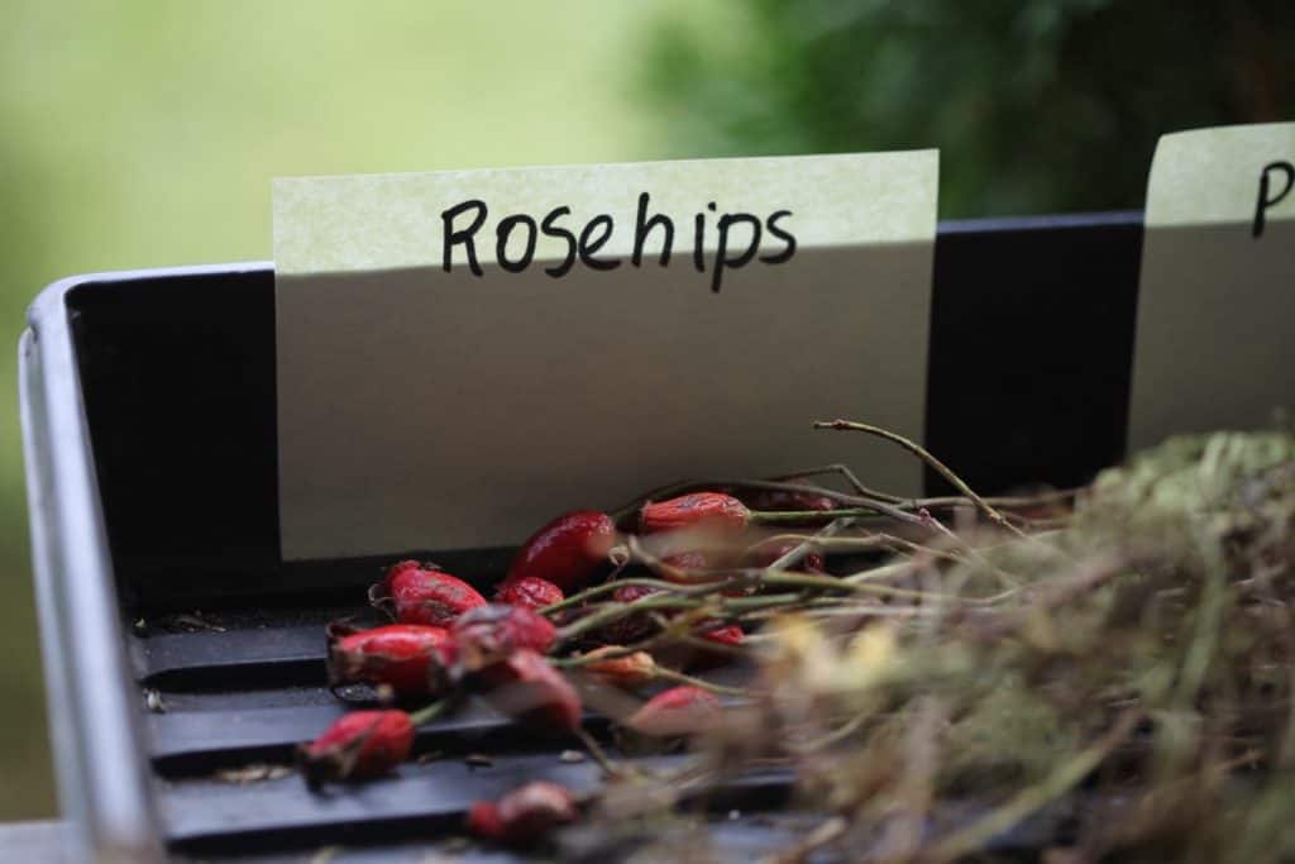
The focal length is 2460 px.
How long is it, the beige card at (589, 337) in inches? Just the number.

4.9

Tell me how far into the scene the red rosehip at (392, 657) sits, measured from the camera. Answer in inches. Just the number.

15.6

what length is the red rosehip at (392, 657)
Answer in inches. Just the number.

0.8

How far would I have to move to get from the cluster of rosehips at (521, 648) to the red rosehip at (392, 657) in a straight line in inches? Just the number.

1.1

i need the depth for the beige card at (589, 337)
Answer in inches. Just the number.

18.5

